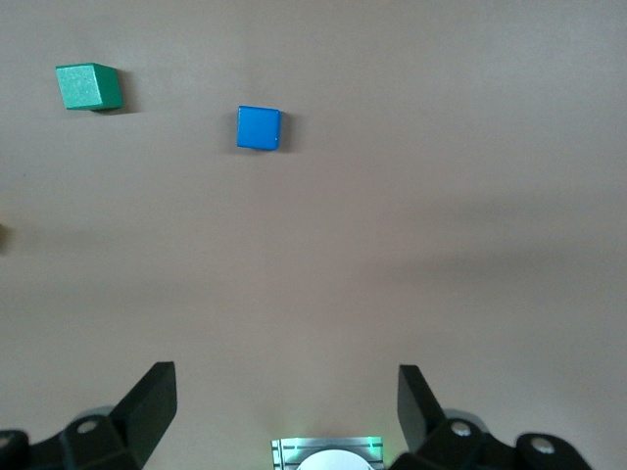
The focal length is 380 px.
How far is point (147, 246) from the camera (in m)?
0.555
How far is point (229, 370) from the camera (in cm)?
61.2
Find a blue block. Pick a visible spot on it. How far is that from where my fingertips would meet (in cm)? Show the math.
Where the fingertips would meet: pixel (291, 374), depth ~ 16.4 cm
Blue block: pixel (258, 122), depth ~ 46.0 cm
Ahead = object depth - fingertip depth = 46.0 - 16.4 = 29.6 cm
Right of the fingertips ~ -5.9 cm
Down from the fingertips ~ -19.8 cm
Total distance = sqrt(ahead**2 + right**2 + down**2) = sqrt(29.6**2 + (-5.9)**2 + (-19.8)**2) = 36.1 cm
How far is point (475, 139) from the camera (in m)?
0.506
